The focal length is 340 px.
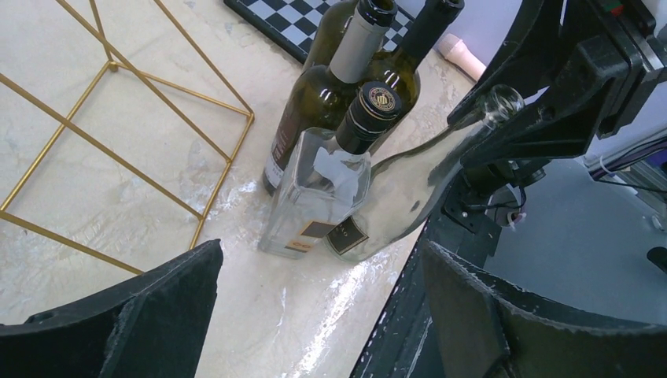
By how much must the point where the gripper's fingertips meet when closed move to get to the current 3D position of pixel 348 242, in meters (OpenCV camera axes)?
(0.019, 0.035, 0.253)

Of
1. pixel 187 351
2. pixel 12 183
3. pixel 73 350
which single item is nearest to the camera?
pixel 73 350

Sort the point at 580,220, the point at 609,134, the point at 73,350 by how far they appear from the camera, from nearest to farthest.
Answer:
the point at 73,350 → the point at 609,134 → the point at 580,220

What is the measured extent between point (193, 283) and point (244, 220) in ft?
1.068

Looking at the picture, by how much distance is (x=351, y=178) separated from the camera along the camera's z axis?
0.875 ft

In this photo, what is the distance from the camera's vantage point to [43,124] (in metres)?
0.396

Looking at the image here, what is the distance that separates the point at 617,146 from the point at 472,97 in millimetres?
659

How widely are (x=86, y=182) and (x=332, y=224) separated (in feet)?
0.973

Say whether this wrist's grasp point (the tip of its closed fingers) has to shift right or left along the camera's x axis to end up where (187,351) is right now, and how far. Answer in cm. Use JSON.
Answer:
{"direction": "left", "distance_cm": 4.3}

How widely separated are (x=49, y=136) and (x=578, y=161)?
94.5 cm

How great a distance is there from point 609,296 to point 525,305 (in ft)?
2.311

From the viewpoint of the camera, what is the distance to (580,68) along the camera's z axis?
16.7 centimetres

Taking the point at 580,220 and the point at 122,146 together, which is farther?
the point at 580,220

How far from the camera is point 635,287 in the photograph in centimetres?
63.4

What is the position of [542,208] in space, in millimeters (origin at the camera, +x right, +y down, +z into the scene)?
(387, 31, 637)

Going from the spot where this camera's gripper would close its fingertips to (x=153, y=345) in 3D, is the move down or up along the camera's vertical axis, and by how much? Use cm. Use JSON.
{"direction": "down", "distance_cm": 1.8}

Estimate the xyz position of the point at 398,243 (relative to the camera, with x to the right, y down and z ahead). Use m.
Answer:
(0.088, 0.076, 0.501)

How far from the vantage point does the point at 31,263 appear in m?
0.337

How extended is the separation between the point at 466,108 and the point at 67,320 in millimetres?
255

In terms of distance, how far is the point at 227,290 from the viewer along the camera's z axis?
39.2 centimetres

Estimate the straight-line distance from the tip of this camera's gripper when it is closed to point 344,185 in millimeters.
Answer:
125

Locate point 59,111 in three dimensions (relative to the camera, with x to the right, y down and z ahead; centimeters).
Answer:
(-34.1, -9.8, 40.7)

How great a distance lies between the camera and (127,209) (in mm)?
389

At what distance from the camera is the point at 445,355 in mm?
116

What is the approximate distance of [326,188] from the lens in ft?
0.876

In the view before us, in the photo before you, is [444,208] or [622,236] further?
[622,236]

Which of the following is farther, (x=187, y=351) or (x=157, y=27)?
(x=157, y=27)
